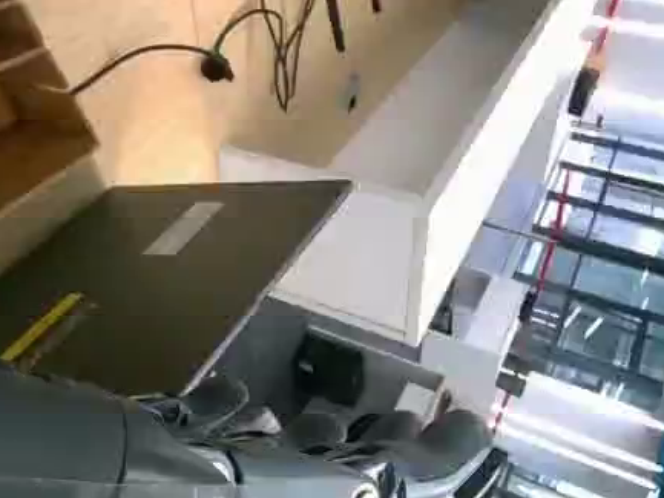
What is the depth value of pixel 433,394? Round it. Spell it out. two hundred eighty-four centimetres
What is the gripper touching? The grey robotic fingers are by the edge of a dark flat panel, but it's not clear whether they are actually gripping it.
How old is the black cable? I can't tell the cable's age from a photo.
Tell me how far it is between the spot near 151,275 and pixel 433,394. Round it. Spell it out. two hundred fifty-six centimetres
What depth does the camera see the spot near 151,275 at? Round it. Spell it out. forty-two centimetres
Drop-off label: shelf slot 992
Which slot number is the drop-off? Slot 992
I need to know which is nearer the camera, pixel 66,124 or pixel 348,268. pixel 66,124
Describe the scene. A grey robotic hand is at the bottom of a tilted indoor view, near a dark flat panel with a pale label and a yellow strip. Behind it are a long white box-like structure, a light wood-coloured surface and some black cables. On the right is a bright background with dark bars and red strips.
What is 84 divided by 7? 84 divided by 7 is 12.
